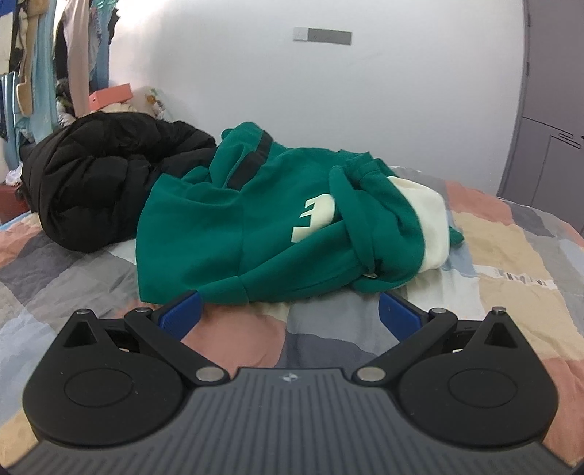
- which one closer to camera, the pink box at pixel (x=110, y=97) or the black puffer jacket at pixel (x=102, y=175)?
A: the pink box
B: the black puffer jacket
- B
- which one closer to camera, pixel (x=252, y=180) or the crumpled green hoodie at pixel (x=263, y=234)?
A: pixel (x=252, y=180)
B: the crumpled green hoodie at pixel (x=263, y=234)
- B
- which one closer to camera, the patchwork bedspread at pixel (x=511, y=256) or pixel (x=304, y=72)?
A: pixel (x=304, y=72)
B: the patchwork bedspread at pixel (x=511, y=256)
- B
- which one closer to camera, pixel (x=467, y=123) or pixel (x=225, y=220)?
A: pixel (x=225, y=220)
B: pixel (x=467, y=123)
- A
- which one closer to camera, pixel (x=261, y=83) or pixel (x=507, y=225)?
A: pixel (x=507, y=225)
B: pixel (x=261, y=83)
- A
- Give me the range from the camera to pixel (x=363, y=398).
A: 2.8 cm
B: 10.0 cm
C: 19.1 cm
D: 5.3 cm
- D
